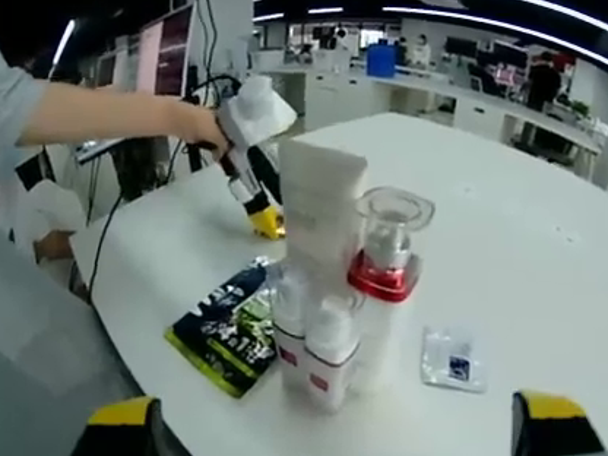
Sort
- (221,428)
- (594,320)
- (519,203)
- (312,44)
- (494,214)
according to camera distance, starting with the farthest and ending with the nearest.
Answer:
(312,44) > (519,203) > (494,214) > (594,320) > (221,428)

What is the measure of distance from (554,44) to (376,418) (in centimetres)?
543.2

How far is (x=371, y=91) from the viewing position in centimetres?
247.5

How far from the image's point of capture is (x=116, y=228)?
0.46 meters

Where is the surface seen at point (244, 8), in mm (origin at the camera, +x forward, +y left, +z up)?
(3674, 973, 3305)

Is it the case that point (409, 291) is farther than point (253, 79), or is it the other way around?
point (253, 79)

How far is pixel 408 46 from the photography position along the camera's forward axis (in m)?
4.33

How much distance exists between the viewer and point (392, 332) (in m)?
0.17

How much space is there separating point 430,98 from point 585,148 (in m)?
2.44

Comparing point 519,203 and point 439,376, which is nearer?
point 439,376

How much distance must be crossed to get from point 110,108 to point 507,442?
0.51m

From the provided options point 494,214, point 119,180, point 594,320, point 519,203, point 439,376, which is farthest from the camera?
point 119,180

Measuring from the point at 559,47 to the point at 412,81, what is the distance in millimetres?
3123

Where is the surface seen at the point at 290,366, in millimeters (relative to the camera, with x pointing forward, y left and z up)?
(208, 12, -100)

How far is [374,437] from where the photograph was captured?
0.19m

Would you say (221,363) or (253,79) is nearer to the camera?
(221,363)

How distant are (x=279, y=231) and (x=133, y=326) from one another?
22.1cm

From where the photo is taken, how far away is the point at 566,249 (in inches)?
15.01

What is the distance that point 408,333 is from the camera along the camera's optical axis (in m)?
0.27

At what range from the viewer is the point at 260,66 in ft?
11.11

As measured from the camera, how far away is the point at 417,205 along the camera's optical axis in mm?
150

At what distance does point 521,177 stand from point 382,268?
71.2 centimetres

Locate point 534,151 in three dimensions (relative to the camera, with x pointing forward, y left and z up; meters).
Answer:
(2.231, -2.113, 0.800)
